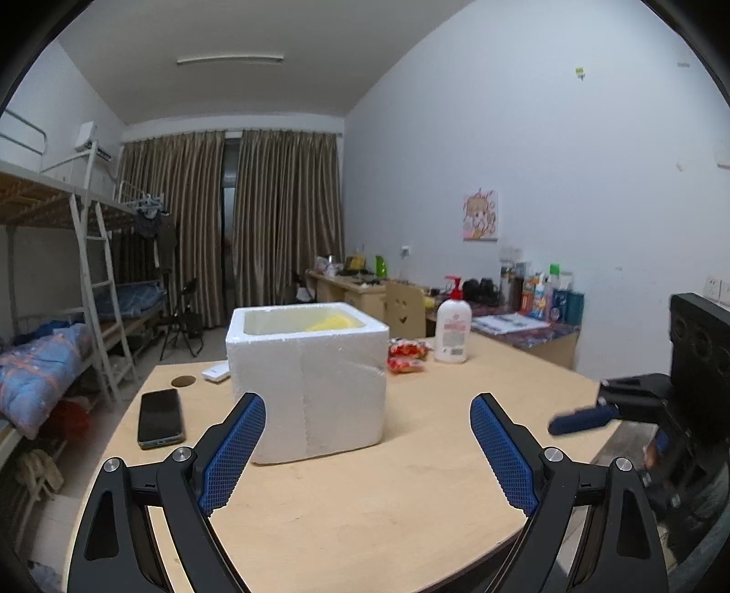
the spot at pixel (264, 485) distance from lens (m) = 0.26
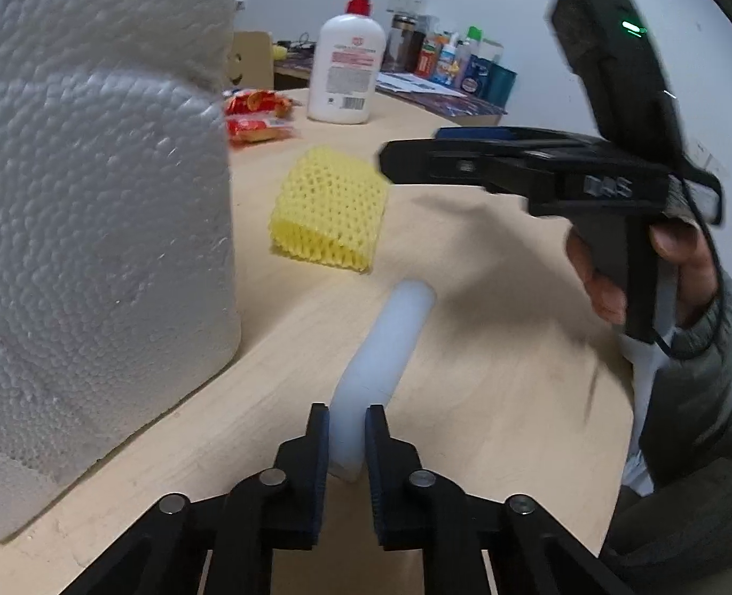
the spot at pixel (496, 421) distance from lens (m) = 0.14
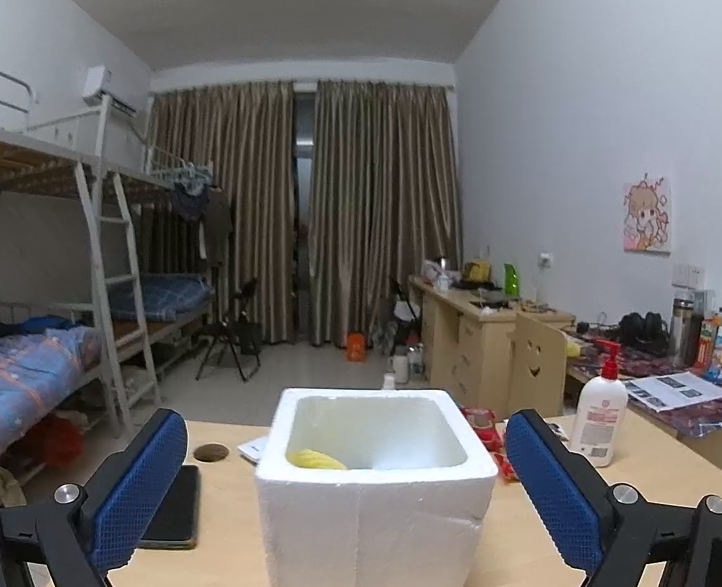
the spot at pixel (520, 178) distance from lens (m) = 2.44
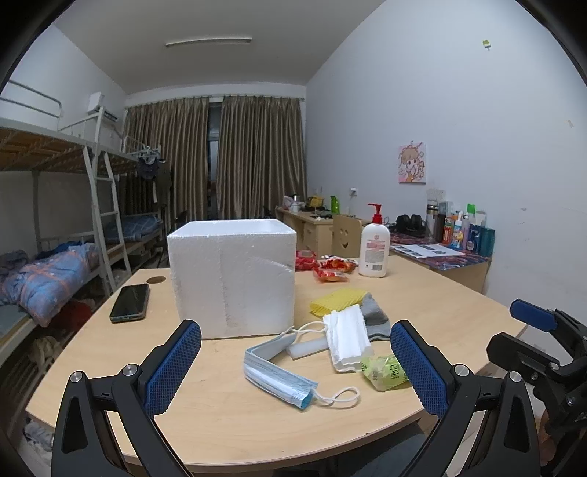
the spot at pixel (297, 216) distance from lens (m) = 2.36
